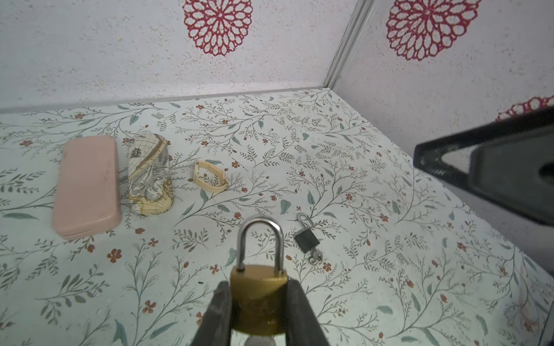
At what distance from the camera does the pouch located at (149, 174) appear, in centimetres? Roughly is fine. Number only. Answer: 31
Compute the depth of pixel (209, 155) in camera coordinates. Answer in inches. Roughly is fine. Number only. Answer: 17
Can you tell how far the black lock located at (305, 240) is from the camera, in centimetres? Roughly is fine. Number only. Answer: 35
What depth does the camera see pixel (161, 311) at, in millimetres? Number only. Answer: 242
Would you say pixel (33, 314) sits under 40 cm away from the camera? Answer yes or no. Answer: yes
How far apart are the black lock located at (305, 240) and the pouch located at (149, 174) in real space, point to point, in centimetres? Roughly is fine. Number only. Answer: 26
